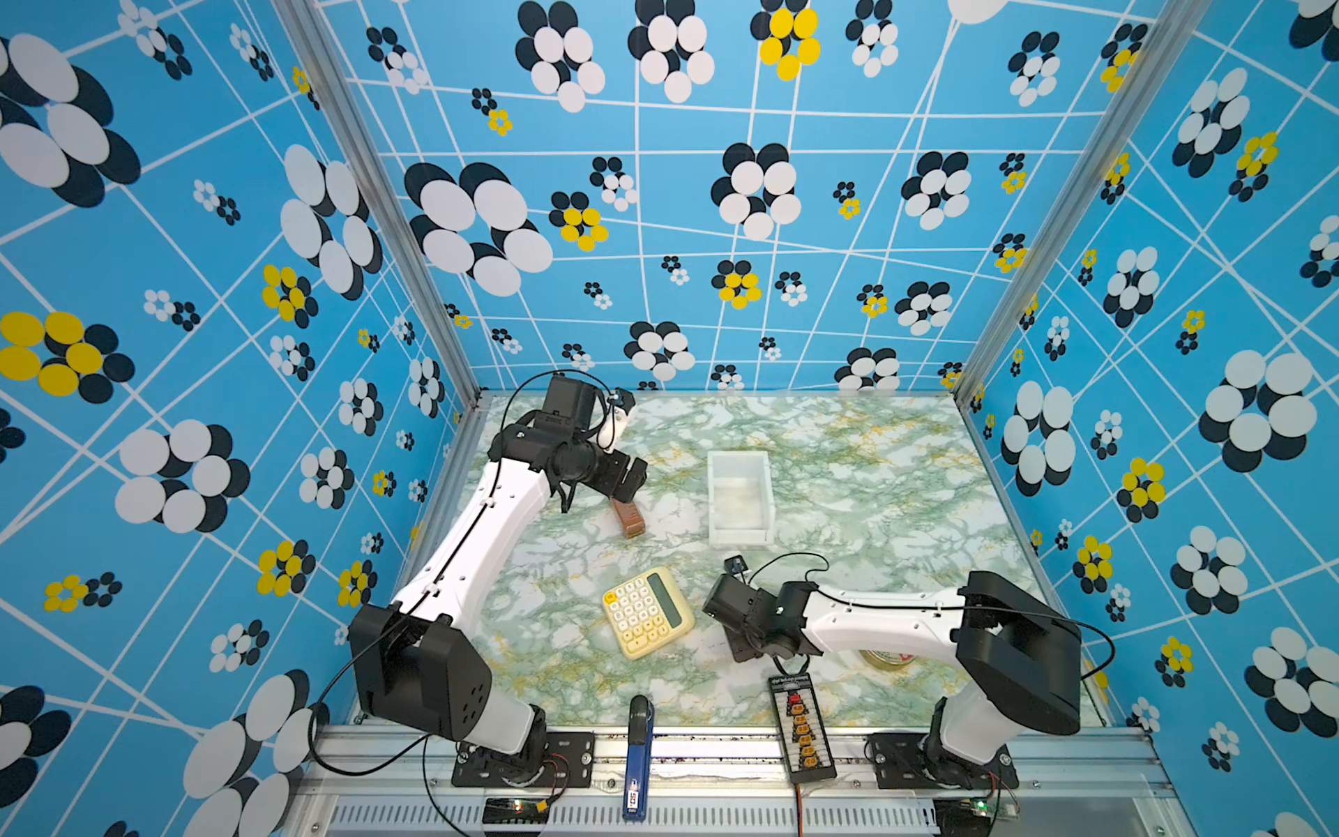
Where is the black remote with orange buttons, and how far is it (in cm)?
(803, 734), 75.4 cm
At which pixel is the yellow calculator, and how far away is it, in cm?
(646, 612), 86.9 cm
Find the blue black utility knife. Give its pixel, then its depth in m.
(641, 709), 0.754 m
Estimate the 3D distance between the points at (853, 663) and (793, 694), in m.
0.119
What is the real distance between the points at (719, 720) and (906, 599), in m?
0.415
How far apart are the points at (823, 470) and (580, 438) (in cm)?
59.7
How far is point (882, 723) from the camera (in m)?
0.786
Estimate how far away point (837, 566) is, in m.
0.949
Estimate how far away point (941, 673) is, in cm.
82.8
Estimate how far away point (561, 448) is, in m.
0.569
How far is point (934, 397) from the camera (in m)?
1.231
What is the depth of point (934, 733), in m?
0.668
